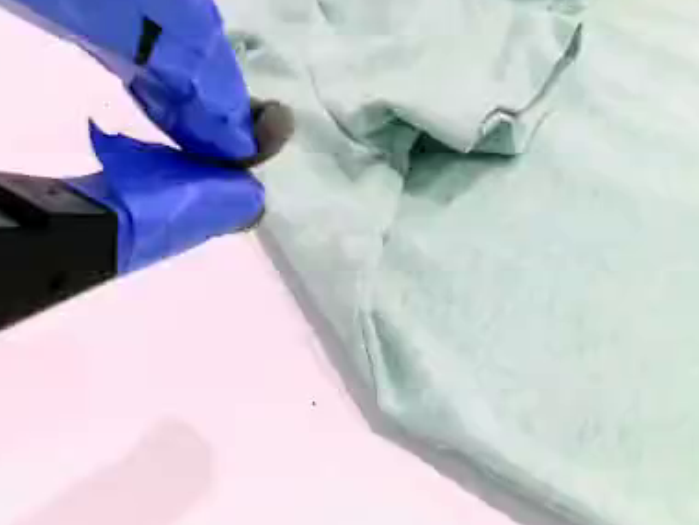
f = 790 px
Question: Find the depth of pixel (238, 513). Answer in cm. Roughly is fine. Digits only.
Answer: 16

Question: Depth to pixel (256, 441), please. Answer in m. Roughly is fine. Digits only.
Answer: 0.17

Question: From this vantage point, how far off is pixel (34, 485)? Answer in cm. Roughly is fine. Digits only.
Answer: 17

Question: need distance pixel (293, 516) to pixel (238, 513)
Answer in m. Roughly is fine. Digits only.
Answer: 0.01

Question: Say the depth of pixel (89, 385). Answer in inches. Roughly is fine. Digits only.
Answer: 7

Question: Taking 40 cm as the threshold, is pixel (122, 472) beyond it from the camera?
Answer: no

